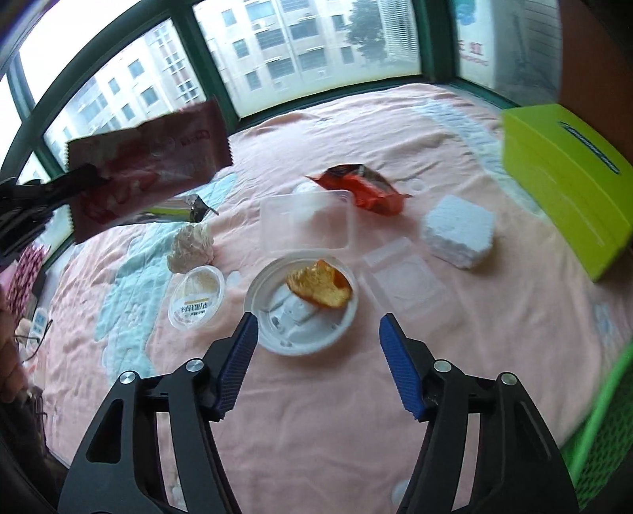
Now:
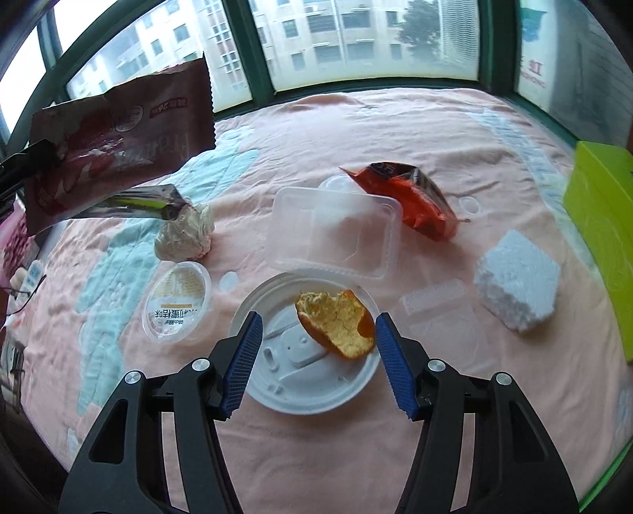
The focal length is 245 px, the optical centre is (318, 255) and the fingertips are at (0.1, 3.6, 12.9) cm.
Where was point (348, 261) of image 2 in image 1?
[323, 243]
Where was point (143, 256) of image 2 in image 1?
[153, 277]
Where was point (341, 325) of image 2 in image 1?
[325, 286]
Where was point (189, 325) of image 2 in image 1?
[210, 313]
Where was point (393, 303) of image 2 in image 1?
[360, 264]
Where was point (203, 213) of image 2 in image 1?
[203, 230]
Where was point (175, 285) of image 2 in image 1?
[193, 286]
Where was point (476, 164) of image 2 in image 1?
[419, 151]
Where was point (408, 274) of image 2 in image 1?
[369, 242]
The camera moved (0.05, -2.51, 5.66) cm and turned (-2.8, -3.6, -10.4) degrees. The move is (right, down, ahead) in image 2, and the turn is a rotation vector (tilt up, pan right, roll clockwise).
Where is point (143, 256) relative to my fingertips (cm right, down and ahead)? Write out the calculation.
Match in image 1: (153, 277)
Lens distortion: too large to triangulate
Estimated depth: about 24.2 cm
Right of the camera: about -21.3 cm
Down from the camera: about 0.1 cm
From the fingertips = (right, down, depth) - fingertips = (-21.3, 0.1, 24.2) - (0.1, 3.6, 12.9) = (-21.4, -3.5, 11.3) cm
Between the fingers? no
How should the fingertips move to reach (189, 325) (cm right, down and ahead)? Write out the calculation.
Match in image 1: (210, 313)
Lens distortion: too large to triangulate
Estimated depth: about 13.7 cm
Right of the camera: about -8.4 cm
Down from the camera: about 4.6 cm
From the fingertips = (right, down, depth) - fingertips = (-8.4, 4.6, 13.7) - (0.1, 3.6, 12.9) = (-8.5, 1.0, 0.8) cm
Between the fingers? no
